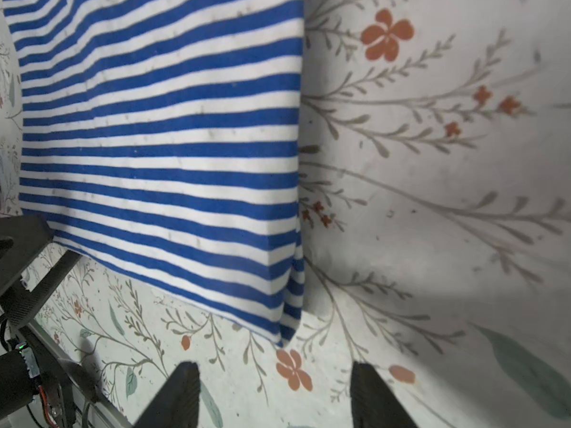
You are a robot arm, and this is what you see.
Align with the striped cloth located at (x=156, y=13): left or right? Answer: left
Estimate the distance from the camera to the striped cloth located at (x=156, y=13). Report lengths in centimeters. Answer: 13
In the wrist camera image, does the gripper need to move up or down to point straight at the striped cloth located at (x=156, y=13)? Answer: up
